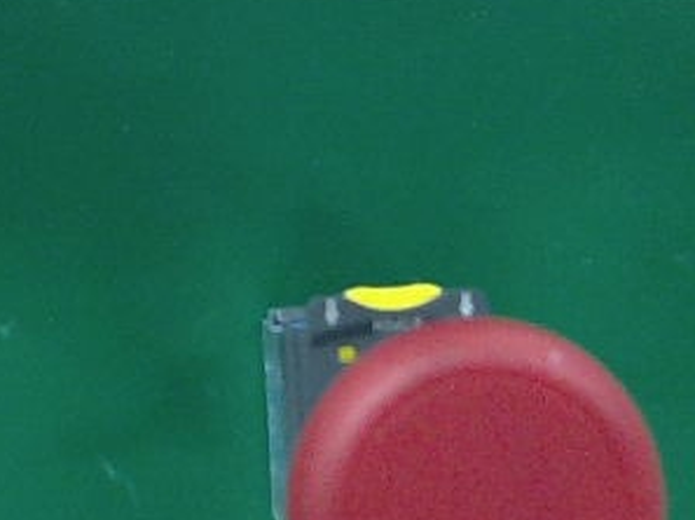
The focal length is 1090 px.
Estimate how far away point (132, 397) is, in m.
0.17
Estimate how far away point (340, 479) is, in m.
0.14
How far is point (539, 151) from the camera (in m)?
0.18
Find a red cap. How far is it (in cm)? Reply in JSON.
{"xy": [476, 511], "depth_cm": 13.6}
